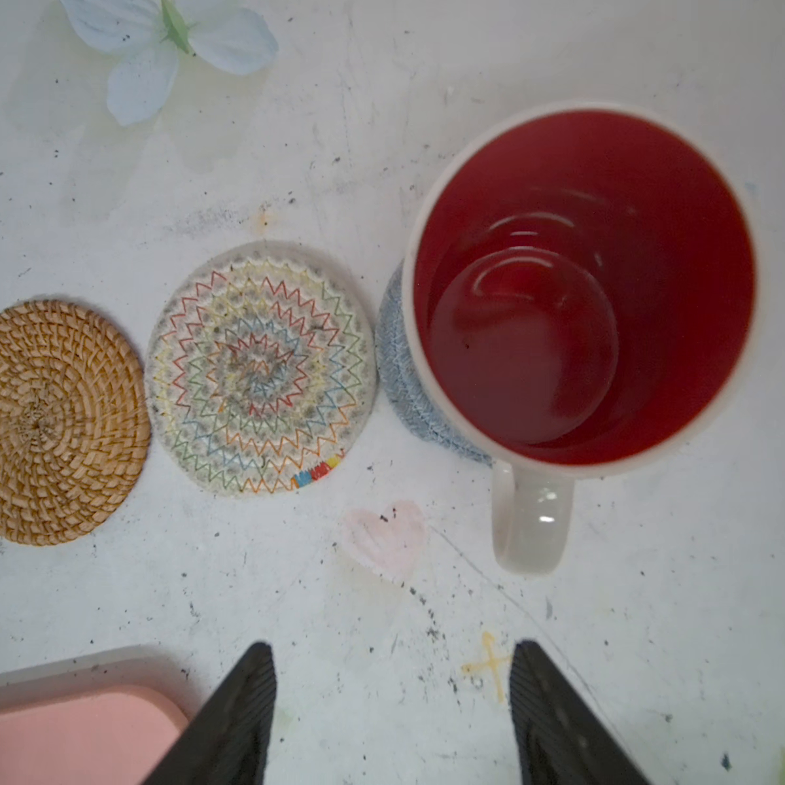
1. am i left of the golden woven round @ [45, 415]
[A] No
[B] Yes
[A] No
2. am i left of the red cup @ [581, 279]
[A] No
[B] Yes
[B] Yes
3. Compute the distance along the gripper's forward axis from the finger tips to the golden woven round @ [45, 415].
[A] 12 cm
[B] 27 cm
[A] 12 cm
4. How far forward must the end effector still travel before its fingertips draw even with the red cup @ [581, 279]?
[A] 12 cm
[B] 1 cm
[C] 6 cm
[D] 3 cm
[A] 12 cm
